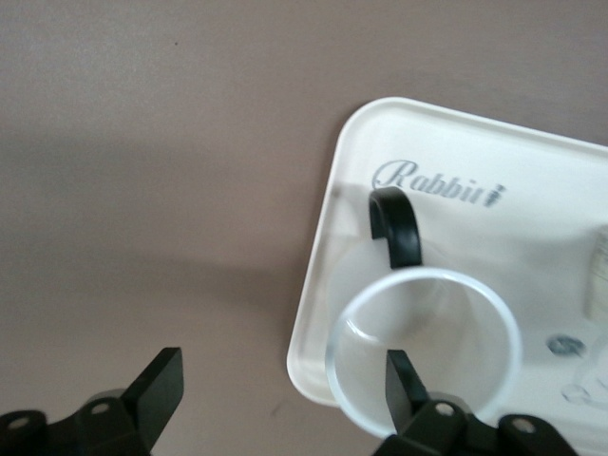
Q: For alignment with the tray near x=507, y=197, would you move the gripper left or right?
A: right
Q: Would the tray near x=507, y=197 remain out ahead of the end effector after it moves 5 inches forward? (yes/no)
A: No.
